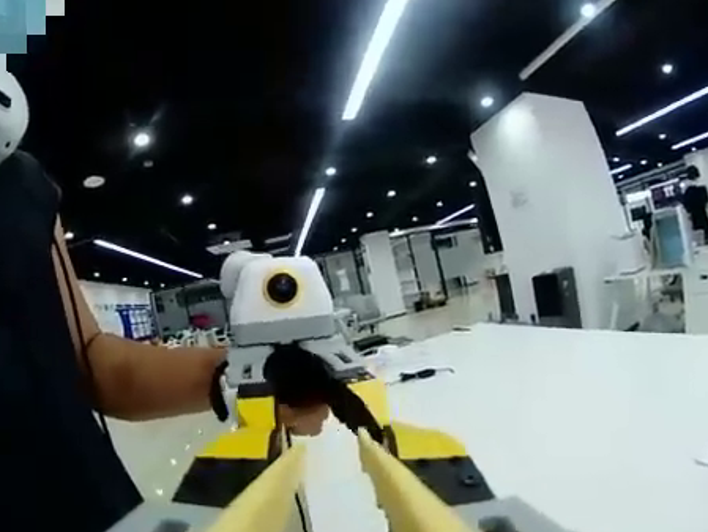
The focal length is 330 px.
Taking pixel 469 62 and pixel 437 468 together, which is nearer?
pixel 437 468

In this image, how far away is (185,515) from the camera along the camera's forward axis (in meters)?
0.05

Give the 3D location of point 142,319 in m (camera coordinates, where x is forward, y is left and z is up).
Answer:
(5.318, 3.987, -0.985)

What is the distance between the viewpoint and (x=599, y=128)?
3533mm

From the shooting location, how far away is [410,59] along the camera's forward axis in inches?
91.24

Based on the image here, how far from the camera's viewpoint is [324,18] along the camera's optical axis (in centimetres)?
176.8

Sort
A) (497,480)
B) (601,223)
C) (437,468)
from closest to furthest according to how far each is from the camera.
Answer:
(437,468) → (497,480) → (601,223)

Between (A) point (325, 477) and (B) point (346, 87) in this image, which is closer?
(A) point (325, 477)

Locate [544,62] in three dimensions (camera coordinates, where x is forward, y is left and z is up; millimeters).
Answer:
(2298, -1809, 1915)

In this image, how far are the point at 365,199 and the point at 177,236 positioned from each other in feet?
10.04

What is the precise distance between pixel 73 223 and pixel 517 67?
5535 millimetres

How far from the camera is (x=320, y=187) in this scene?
436.8cm

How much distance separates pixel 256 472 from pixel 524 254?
3.50m

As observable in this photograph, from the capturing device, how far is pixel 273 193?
432.1cm

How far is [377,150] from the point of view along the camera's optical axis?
3.80 meters

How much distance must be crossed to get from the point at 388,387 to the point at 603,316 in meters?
2.44

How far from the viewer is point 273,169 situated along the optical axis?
3731 millimetres

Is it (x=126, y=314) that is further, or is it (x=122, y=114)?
(x=126, y=314)

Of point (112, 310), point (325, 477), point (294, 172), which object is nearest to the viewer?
point (325, 477)

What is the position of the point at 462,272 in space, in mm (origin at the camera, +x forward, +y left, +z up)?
(5670, -1927, -100)

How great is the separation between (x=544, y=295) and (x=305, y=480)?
2.68m

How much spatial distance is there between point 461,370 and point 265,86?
2478mm

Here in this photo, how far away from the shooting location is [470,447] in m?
0.61
